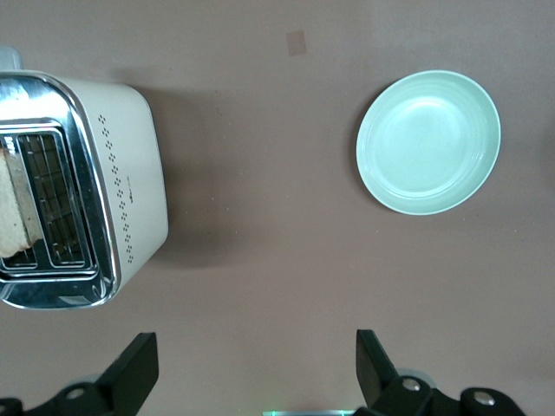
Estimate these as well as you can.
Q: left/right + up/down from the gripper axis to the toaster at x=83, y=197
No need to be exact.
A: Left: 0.18 metres; up: 0.06 metres.
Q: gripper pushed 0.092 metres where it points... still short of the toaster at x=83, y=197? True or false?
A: True.
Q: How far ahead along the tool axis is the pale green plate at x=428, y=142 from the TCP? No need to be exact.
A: 0.33 metres.
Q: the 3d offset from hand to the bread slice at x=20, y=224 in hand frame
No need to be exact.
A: Left: 0.25 metres; up: 0.03 metres; forward: 0.17 metres.
